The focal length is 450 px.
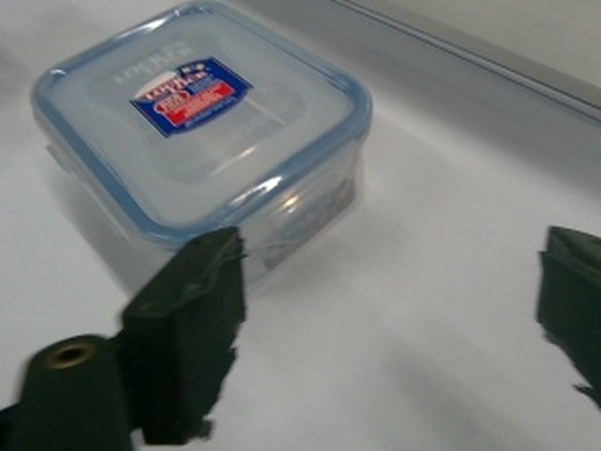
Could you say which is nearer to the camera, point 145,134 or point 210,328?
point 210,328

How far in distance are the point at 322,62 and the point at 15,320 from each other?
0.156 meters

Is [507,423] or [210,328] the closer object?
[210,328]

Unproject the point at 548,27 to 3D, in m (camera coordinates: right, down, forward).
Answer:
(0.129, -0.103, 0.220)

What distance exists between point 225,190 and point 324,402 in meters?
0.076

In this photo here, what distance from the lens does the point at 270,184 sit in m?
0.139

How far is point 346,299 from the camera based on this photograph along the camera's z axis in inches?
6.56

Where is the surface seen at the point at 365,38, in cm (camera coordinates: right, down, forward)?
(3.9, -11.0, 26.2)

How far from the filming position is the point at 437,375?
14.4cm

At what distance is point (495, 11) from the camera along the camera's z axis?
0.237 metres

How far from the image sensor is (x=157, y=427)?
0.234 feet

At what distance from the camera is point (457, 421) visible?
135 millimetres

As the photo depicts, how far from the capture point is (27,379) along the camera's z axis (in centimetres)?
6.3

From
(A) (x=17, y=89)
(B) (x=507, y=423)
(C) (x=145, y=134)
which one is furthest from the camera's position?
(A) (x=17, y=89)

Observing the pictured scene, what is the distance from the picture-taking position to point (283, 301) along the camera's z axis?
17.1 cm

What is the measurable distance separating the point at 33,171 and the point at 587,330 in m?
0.250

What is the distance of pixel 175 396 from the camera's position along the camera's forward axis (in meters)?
0.070

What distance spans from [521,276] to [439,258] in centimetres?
3.1

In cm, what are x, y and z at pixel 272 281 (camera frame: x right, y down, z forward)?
(-1.0, 2.2, 17.7)

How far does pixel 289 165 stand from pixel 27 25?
0.286 metres

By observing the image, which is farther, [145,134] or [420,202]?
[420,202]

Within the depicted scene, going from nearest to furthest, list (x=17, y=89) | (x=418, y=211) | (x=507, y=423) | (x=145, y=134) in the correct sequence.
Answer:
(x=507, y=423) → (x=145, y=134) → (x=418, y=211) → (x=17, y=89)
